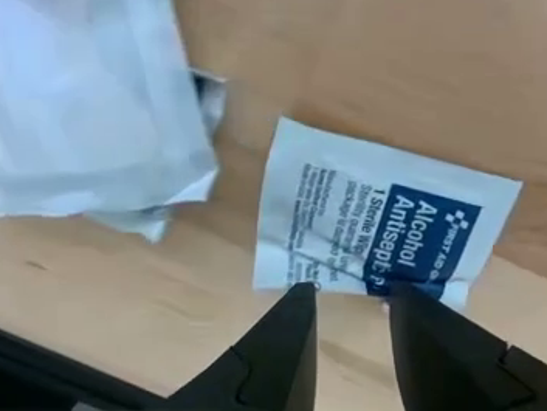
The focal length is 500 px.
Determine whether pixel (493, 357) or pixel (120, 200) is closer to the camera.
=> pixel (493, 357)
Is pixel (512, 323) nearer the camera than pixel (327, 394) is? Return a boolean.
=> true
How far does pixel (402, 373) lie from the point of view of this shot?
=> 0.095 m
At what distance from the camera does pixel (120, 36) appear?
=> 0.092 m
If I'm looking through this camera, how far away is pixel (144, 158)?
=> 0.102 m
